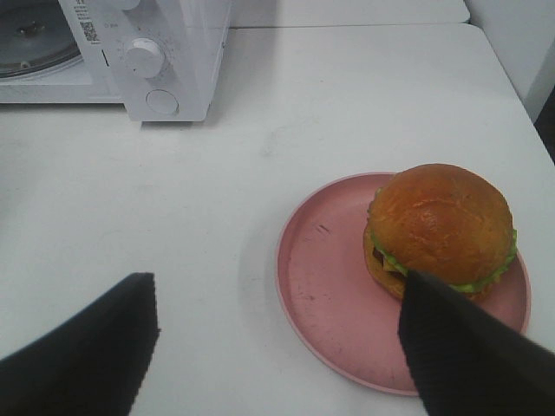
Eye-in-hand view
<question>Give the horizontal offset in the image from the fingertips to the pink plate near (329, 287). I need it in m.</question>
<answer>0.051 right</answer>
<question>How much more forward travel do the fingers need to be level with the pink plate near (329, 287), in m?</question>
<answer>0.224</answer>
